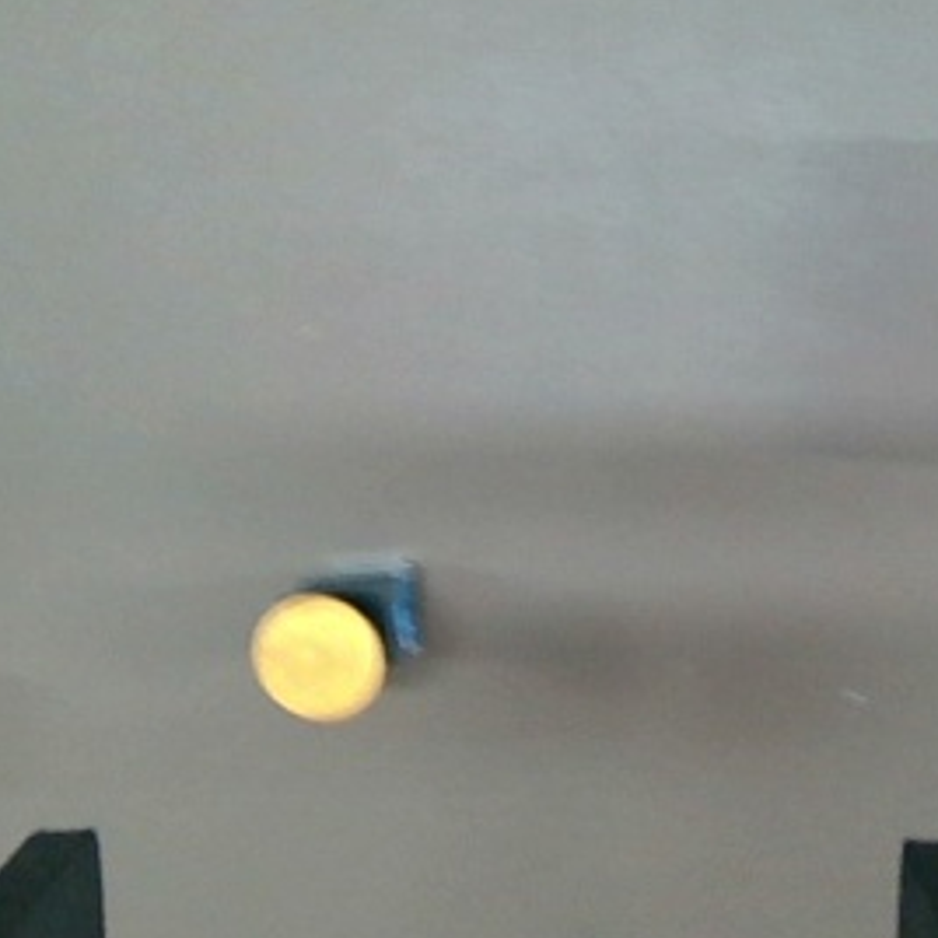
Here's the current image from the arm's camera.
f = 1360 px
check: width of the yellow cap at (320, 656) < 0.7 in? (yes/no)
no
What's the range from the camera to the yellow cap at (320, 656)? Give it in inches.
16.6 in
